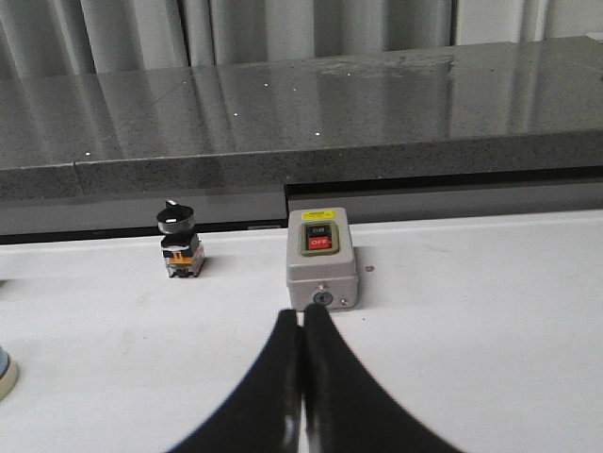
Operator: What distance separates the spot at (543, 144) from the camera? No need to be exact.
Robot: approximately 45 centimeters
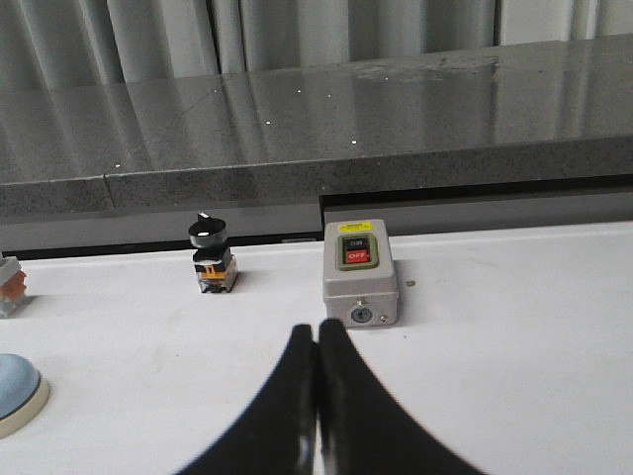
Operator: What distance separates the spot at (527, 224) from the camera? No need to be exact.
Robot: approximately 49 centimeters
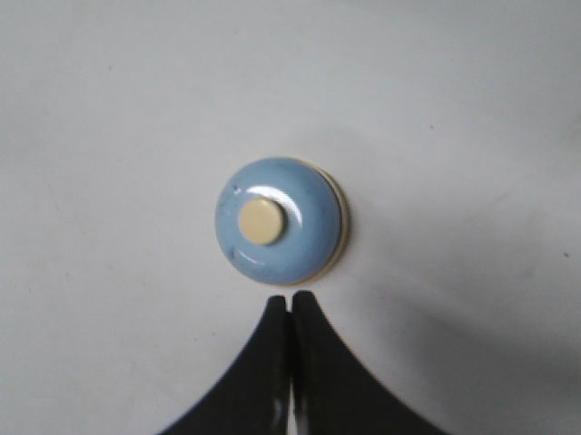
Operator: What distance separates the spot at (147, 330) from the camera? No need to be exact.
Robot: approximately 21 centimeters
